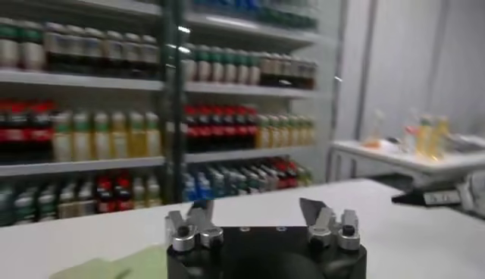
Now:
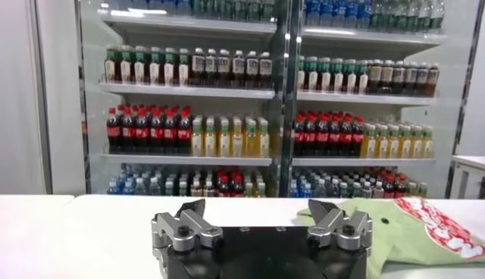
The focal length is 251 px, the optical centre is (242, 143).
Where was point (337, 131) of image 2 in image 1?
[232, 124]
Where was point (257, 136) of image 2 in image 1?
[145, 133]
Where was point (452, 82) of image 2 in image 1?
[326, 77]
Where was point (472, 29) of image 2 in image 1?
[337, 32]
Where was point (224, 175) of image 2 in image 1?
[108, 181]
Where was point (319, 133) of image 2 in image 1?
[215, 127]
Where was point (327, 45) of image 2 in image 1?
[216, 34]
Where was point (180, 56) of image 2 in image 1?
[27, 31]
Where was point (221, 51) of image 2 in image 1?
[89, 31]
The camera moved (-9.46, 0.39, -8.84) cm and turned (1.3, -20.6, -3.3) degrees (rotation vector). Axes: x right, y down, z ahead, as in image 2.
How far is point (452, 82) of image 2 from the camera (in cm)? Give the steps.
Match in image 1: (326, 77)
Lens distortion: small
Corrected for the turn = (326, 77) rotated by (-1.3, 20.6, 3.3) degrees = (450, 78)
Shift in y = 78 - 82 = -4 px, too small to triangulate
Estimated depth ≈ 138.0 cm
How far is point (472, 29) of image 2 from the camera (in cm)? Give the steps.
Match in image 1: (337, 32)
Lens distortion: small
Corrected for the turn = (337, 32) rotated by (-1.3, 20.6, 3.3) degrees = (469, 22)
Shift in y = 22 - 29 = -7 px, too small to triangulate
Estimated depth ≈ 129.5 cm
